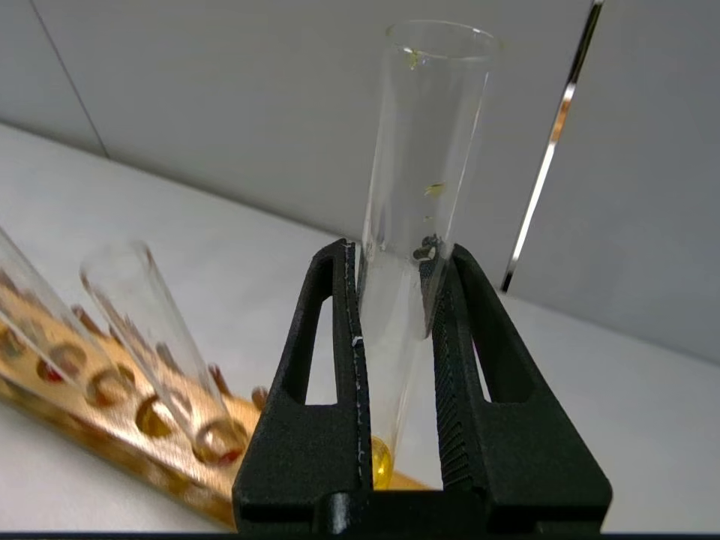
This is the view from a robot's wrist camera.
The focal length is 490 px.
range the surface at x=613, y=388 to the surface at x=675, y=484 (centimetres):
6.1
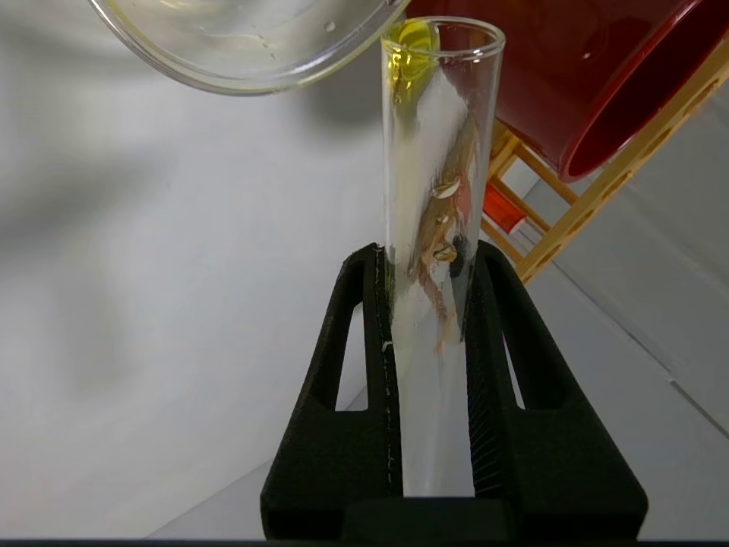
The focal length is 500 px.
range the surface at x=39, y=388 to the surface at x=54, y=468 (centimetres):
9.1
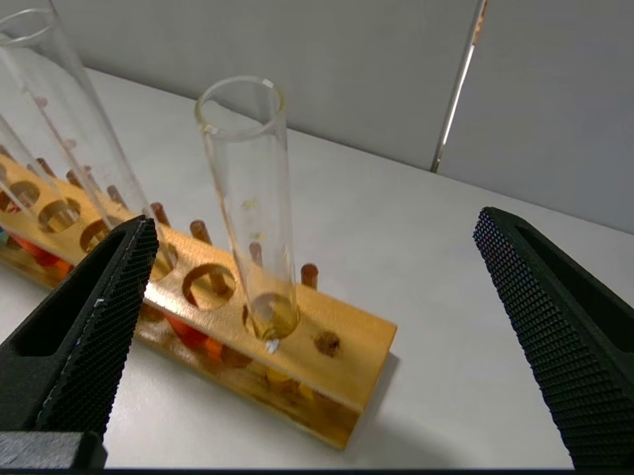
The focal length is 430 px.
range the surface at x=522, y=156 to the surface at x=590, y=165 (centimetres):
3.9
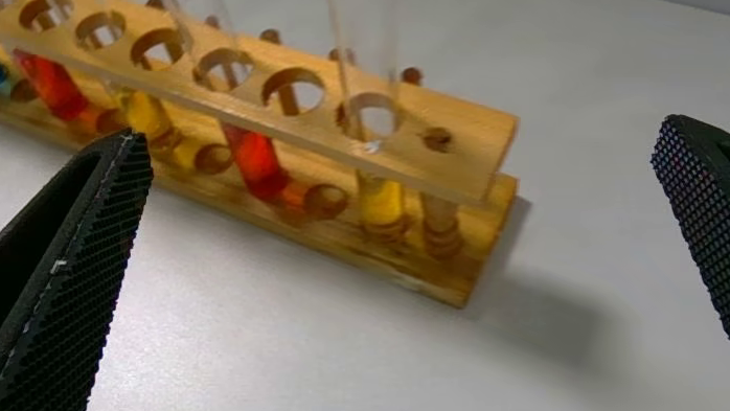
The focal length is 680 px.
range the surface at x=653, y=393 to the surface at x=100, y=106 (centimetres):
28.2
